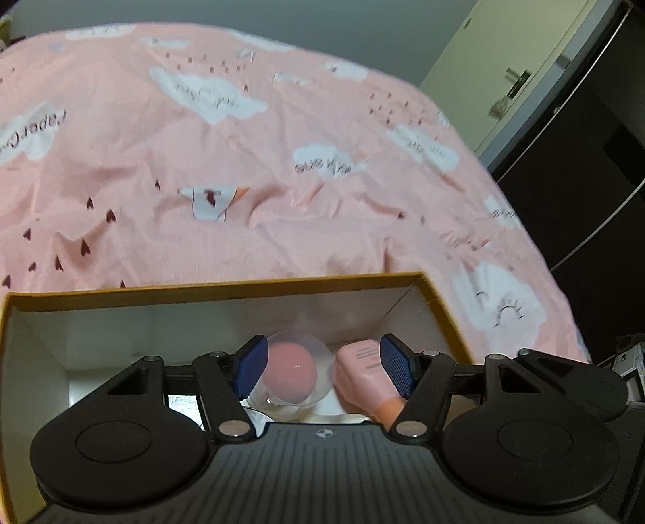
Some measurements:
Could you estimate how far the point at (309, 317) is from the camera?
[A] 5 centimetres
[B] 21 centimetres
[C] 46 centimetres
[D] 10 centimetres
[B] 21 centimetres
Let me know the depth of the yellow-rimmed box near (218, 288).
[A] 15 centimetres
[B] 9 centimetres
[A] 15 centimetres
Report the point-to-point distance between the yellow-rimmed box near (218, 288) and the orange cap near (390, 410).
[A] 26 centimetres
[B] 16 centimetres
[B] 16 centimetres
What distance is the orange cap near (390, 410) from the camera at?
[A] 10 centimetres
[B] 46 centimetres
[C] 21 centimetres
[C] 21 centimetres
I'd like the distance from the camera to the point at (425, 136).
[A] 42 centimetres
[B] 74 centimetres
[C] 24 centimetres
[B] 74 centimetres
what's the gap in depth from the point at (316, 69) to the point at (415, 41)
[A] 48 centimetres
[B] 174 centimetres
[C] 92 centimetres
[C] 92 centimetres
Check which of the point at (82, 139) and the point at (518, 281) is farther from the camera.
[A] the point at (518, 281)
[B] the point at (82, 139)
[A] the point at (518, 281)
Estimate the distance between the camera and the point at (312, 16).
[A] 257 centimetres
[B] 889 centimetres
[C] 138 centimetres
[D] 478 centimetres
[C] 138 centimetres
